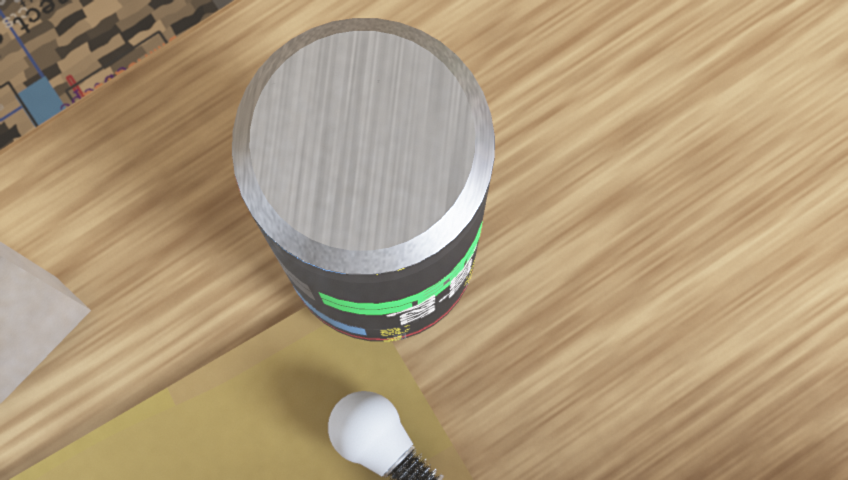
Query: What's nearer the camera in this picture, the bulb seen at (375,437) or the can seen at (367,173)?
Result: The can
Query: Figure out whether the surface at (265,400) or the surface at (352,213) is nearer the camera.
Result: The surface at (352,213)
Query: How far back from the lens is the surface at (333,330), in m?
Result: 0.441 m
Query: Distance of the surface at (780,415) from the lens, in m?
Result: 0.440 m
Query: How much farther into the scene does the surface at (384,434) lie than the surface at (454,153), in m?
Result: 0.106 m
Query: How far are the surface at (333,330) and the bulb seen at (375,437) from each other, in m?
Result: 0.038 m
Query: Is the surface at (324,249) out past 0.75 m from the camera? Return a boolean.
Result: False
Query: Estimate the real-world distance between the can seen at (367,173) and the surface at (384,434). Give it in m.
Result: 0.125 m
